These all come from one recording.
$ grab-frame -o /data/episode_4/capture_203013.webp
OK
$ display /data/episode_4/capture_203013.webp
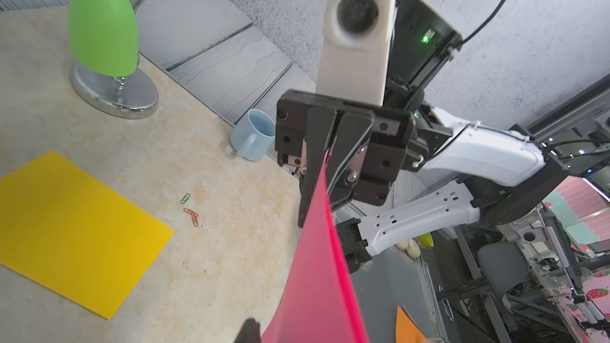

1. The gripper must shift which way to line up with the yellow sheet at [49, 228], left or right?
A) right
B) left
B
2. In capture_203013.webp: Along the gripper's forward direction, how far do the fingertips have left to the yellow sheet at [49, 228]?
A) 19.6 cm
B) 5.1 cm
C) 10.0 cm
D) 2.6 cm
A
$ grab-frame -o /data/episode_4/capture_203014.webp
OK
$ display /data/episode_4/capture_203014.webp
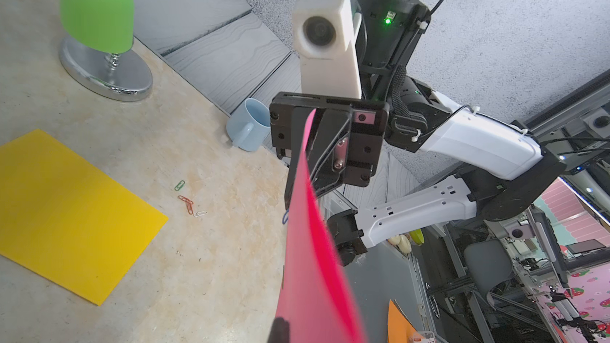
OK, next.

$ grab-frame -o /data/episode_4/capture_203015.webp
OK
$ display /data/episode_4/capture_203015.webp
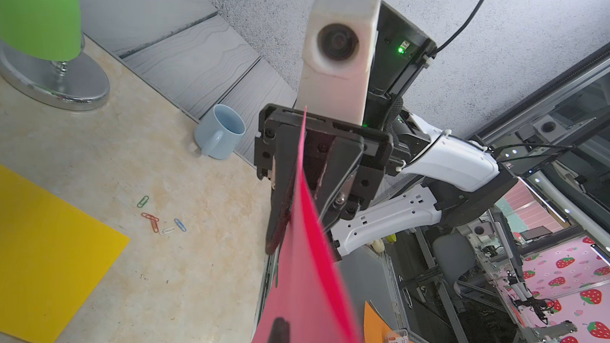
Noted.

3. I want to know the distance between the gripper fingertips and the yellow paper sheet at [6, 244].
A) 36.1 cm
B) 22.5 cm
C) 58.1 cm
A
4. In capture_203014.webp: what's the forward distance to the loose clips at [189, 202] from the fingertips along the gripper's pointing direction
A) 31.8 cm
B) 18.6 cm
A
